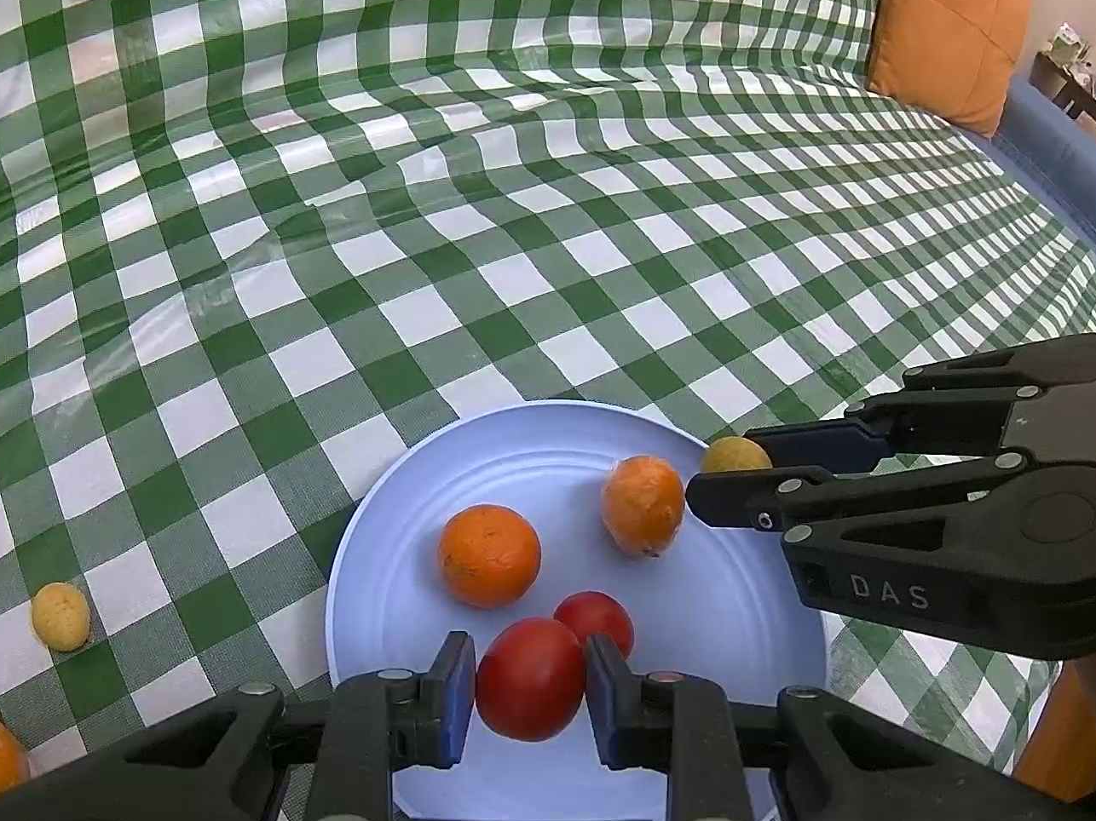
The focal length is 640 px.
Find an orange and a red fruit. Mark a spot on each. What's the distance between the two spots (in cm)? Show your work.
Orange: pixel (490, 546), depth ≈ 23.1 cm
Red fruit: pixel (528, 685), depth ≈ 14.3 cm
Difference in the image plane ≈ 2.9 cm
Depth difference = 23.1 − 14.3 = 8.8 cm
Distance = √(difference in the image plane² + depth difference²) = √(2.9² + 8.8²) = 9.3 cm
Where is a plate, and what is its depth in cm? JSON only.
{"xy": [718, 608], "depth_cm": 26.7}
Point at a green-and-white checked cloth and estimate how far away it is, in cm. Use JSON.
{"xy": [220, 212], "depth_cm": 32.7}
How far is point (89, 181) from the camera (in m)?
0.315
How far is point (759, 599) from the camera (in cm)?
26.8
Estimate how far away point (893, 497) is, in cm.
13.8
